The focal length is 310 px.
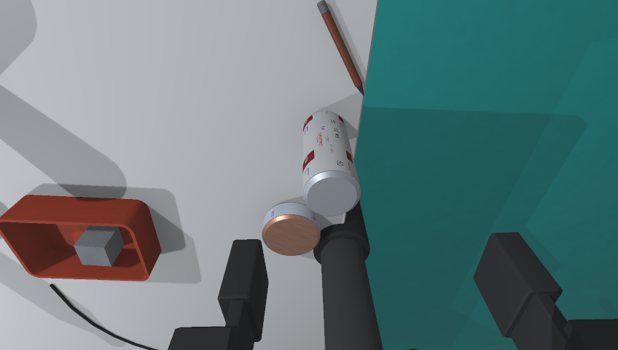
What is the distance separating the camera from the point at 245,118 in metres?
0.382

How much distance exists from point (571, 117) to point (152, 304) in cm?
169.4

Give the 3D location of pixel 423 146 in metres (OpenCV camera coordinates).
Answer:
(0.520, -0.128, 1.430)

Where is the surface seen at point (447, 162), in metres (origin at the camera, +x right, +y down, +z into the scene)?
(0.656, -0.057, 1.482)

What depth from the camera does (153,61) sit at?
0.342 m

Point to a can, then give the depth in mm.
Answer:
[328,165], 277 mm

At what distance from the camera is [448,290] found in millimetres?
2066

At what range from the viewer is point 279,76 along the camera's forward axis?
35.3cm

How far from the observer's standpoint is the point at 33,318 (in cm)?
62.8

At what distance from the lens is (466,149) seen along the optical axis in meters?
1.439

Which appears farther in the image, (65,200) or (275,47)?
(65,200)

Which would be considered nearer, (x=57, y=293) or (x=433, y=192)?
(x=57, y=293)

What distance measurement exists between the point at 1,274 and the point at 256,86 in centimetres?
58.2

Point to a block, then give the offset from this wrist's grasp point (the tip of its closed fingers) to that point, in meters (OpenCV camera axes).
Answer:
(99,246), offset (-0.322, 0.072, 0.337)

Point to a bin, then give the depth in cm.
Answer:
(57, 240), 49.7 cm

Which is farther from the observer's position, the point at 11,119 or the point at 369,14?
the point at 11,119

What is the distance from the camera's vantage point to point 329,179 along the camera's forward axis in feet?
0.889

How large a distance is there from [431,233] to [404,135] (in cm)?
67.4

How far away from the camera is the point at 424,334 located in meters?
2.385

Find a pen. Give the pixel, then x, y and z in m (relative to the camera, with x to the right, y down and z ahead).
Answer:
(340, 44), at (0.033, -0.135, 0.326)

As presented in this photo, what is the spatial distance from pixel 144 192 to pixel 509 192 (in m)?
1.697
